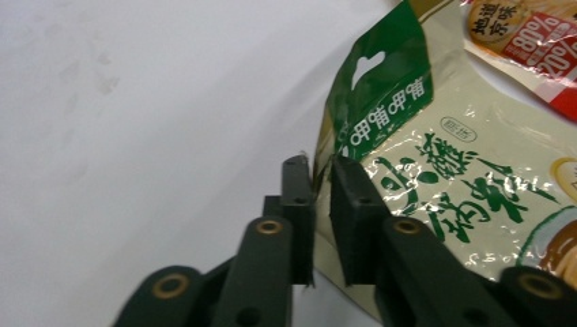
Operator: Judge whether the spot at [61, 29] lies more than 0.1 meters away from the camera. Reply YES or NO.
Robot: YES.
